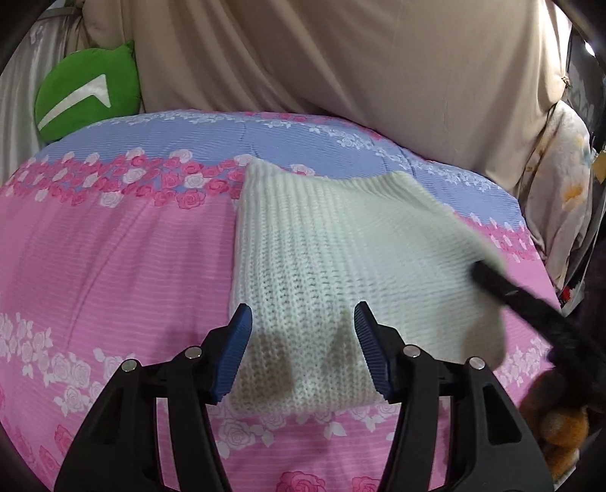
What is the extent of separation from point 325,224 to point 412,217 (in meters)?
0.088

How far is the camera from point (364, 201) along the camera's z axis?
0.699ft

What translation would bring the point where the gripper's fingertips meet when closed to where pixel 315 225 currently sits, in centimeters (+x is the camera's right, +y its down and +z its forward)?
(1.0, -5.1, 4.2)

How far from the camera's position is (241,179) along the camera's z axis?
1.007ft

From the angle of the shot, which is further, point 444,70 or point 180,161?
point 444,70

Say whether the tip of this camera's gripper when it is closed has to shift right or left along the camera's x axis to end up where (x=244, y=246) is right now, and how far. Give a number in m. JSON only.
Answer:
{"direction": "left", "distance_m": 0.041}

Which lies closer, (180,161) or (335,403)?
(335,403)

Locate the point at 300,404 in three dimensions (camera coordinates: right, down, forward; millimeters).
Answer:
(-1, 89, 111)

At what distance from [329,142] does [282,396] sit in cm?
42.4

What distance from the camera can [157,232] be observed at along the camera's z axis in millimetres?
216

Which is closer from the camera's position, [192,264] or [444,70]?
[192,264]

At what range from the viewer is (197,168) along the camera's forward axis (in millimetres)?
302

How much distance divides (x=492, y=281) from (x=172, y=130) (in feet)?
1.614

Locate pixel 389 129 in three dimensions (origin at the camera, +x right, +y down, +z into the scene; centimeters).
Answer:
(22.3, -30.1, 51.4)

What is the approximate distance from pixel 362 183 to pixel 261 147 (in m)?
0.197

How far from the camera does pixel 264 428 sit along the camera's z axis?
0.131 meters

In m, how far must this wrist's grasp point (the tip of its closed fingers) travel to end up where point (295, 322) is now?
0.009

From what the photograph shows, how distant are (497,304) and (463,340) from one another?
4.1cm

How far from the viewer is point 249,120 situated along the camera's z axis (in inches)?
15.97

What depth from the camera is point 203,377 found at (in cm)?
6.3

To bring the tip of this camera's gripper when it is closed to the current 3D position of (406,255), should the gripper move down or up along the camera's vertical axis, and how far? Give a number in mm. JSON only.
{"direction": "up", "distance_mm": 28}

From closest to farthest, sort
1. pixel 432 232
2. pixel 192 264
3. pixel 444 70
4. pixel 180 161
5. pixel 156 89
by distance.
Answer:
pixel 432 232 < pixel 192 264 < pixel 180 161 < pixel 444 70 < pixel 156 89

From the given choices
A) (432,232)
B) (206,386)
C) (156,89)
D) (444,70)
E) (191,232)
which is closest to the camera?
(206,386)

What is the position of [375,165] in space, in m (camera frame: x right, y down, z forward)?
(0.143, -0.159, 0.421)

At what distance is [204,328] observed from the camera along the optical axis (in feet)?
0.557

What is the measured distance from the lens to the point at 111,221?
20.5cm

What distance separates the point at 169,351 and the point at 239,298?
3.26 inches
